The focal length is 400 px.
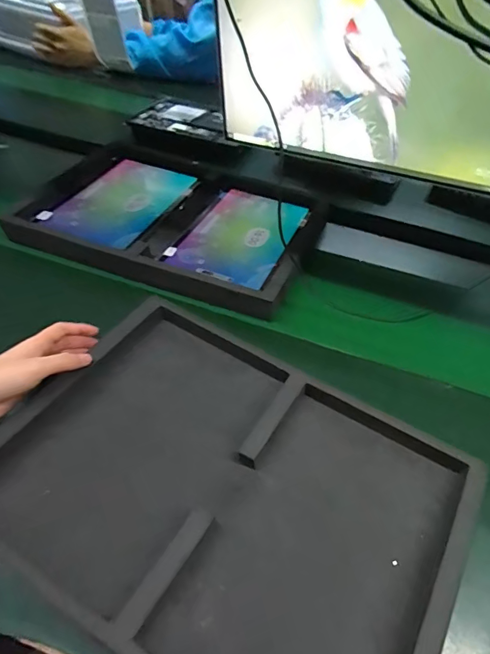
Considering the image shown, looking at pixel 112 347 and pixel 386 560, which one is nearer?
pixel 386 560

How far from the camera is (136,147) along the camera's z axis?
78.6 centimetres

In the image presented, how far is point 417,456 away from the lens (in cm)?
38.7

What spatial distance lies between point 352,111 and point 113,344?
0.477m

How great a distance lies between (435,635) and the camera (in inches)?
10.58

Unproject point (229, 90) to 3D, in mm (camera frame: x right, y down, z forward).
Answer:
(-17, -362, 674)

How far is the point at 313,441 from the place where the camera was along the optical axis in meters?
0.404

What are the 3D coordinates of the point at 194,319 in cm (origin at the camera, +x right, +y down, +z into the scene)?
(-5.7, -0.4, 50.0)

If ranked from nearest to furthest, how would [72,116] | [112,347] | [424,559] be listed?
[424,559]
[112,347]
[72,116]

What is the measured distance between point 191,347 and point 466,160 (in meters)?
0.543

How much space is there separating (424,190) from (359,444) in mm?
600

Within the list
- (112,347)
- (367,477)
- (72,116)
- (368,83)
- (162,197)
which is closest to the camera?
(367,477)

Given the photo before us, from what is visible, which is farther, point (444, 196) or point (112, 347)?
point (444, 196)

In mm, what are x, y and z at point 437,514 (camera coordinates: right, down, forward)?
(187, 183, 348)

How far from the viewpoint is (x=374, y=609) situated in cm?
30.5

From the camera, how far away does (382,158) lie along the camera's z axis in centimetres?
63.5

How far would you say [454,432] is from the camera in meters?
0.425

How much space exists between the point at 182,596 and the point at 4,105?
115.8cm

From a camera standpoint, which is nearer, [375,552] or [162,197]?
[375,552]

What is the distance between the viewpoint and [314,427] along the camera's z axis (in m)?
0.414

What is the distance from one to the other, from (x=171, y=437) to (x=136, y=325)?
145mm

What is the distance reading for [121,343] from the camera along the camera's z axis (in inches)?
18.76

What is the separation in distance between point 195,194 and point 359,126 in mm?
290
